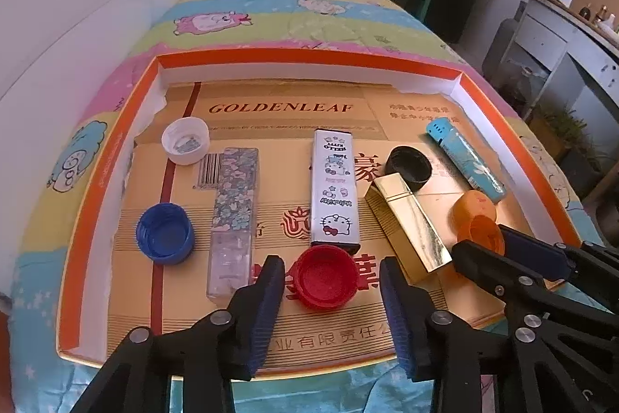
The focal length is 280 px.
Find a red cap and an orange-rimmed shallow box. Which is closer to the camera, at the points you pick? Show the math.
Red cap: at (325, 274), depth ≈ 13.1 cm
Orange-rimmed shallow box: at (266, 100), depth ≈ 21.6 cm
Compare the depths: 13.1 < 21.6
Closer: red cap
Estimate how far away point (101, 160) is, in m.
0.117
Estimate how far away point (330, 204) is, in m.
0.148
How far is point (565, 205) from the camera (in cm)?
21.5
